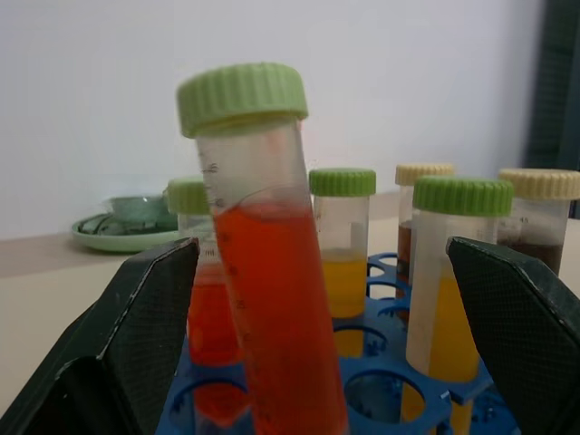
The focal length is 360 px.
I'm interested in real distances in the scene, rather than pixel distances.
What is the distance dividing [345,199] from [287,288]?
0.101 m

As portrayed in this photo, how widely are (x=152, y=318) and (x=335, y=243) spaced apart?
136mm

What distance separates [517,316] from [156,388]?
7.3 cm

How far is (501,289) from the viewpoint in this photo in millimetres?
75

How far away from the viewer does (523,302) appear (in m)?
0.068

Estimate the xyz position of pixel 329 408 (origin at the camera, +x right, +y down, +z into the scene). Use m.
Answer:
(0.011, 0.056, 0.105)

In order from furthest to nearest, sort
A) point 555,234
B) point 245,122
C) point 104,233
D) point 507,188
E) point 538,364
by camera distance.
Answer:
point 104,233, point 555,234, point 507,188, point 245,122, point 538,364

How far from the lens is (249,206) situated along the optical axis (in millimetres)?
93

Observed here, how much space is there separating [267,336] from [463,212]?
0.081 meters

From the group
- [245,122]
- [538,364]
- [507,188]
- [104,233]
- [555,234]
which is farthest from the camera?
[104,233]

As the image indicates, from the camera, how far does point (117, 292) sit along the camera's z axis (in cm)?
6.5

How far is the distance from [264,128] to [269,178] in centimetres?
1.3

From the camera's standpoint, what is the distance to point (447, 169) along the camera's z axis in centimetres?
22.6

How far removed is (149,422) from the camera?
0.065 metres

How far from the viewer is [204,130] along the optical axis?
0.300 feet

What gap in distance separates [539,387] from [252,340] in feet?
0.221

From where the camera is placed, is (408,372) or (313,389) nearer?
(313,389)

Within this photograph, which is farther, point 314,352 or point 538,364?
point 314,352

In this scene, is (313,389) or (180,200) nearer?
(313,389)

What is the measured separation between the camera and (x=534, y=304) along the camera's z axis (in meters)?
0.065

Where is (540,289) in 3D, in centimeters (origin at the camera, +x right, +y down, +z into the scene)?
(4.7, 1.3, 6.6)

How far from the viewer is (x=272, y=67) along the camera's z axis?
8.7 cm

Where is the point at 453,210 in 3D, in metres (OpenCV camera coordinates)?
(0.059, -0.003, 0.128)
